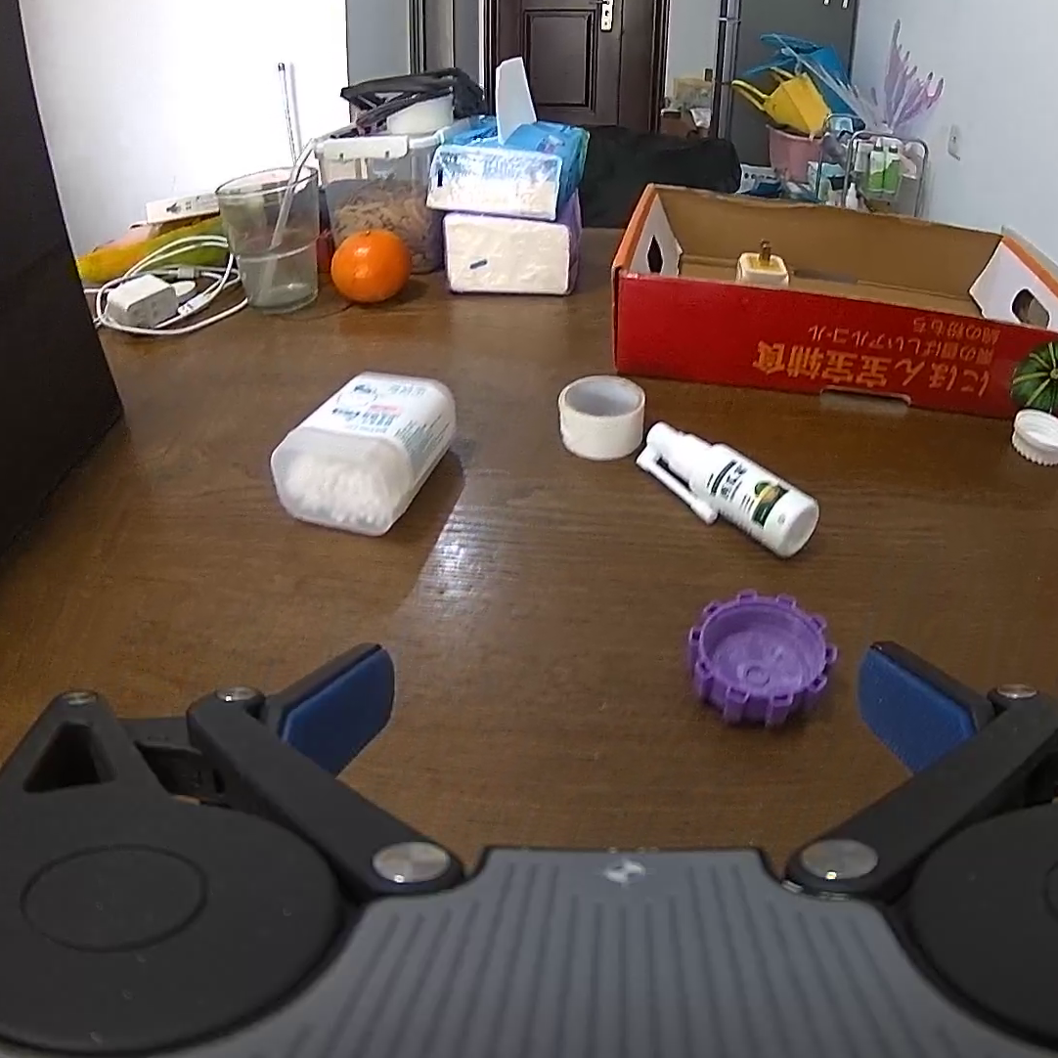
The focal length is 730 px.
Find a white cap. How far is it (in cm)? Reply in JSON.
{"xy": [1041, 435], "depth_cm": 39.6}
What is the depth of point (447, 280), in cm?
57.8
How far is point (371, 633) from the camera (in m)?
0.28
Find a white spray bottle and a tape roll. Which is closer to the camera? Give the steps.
White spray bottle: pixel (734, 488), depth ~ 32.6 cm
Tape roll: pixel (599, 417), depth ~ 36.8 cm
Comparison: 32.6 < 36.8
Closer: white spray bottle
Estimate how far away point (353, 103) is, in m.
0.54
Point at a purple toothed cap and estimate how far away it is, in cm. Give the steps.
Pixel: (758, 660)
Endpoints: (686, 654), (833, 665)
Size in the image = sqrt((833 - 686)**2 + (665 - 654)**2) = 147 px
True size ~ 5.3 cm
Depth = focal length * true size / size in the image = 730 * 5.3 / 147 = 26.3 cm
